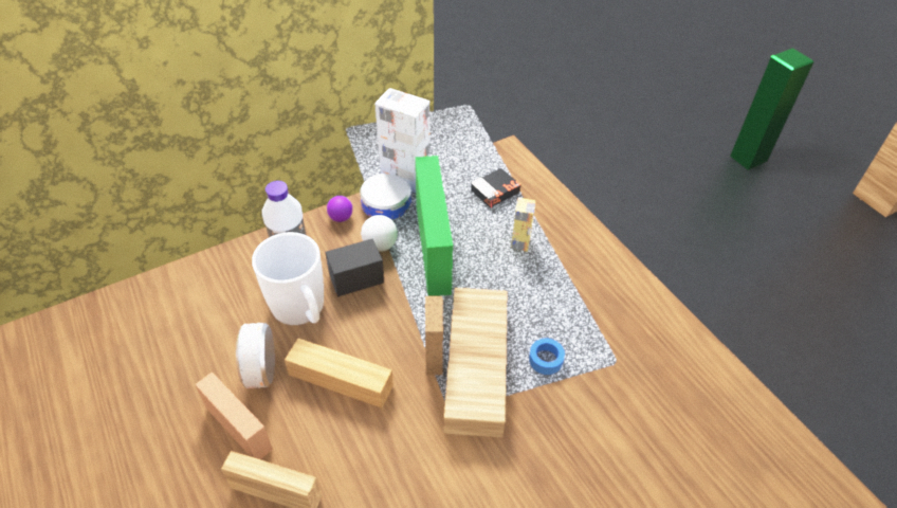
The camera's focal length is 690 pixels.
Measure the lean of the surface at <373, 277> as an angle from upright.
0°
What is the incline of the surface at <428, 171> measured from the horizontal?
0°
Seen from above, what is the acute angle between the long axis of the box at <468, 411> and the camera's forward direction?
3°
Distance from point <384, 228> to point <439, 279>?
5 inches
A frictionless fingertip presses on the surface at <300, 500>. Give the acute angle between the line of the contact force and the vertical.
89°
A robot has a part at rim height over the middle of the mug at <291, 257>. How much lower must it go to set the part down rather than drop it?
4 inches
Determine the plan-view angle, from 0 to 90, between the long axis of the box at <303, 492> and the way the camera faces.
74°
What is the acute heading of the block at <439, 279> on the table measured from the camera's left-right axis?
83°
